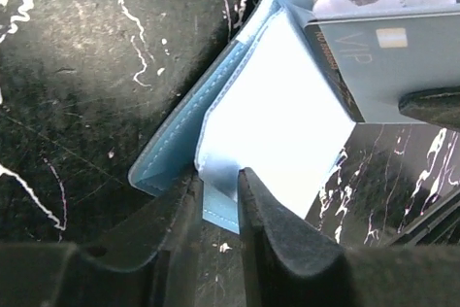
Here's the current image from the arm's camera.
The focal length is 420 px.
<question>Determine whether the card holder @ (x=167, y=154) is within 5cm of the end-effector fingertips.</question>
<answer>Yes.</answer>
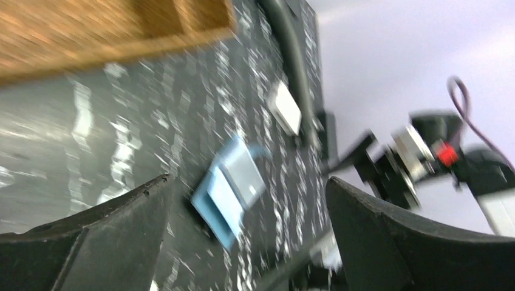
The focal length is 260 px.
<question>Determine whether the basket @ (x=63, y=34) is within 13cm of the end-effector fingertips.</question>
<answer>No.</answer>
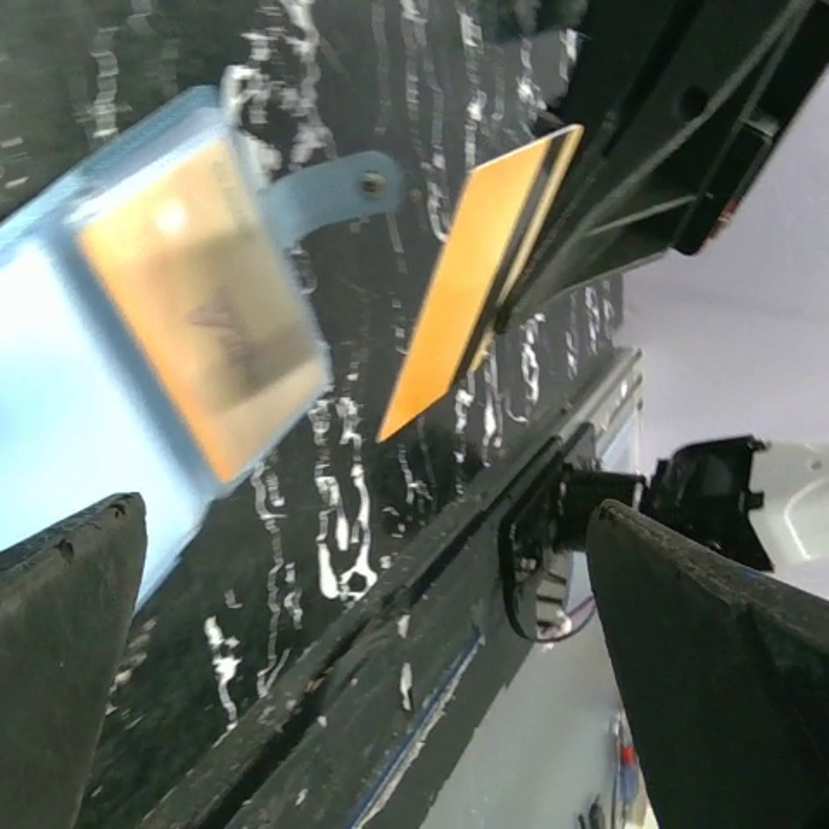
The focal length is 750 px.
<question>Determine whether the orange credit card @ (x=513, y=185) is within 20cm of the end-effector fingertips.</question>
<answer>Yes.</answer>
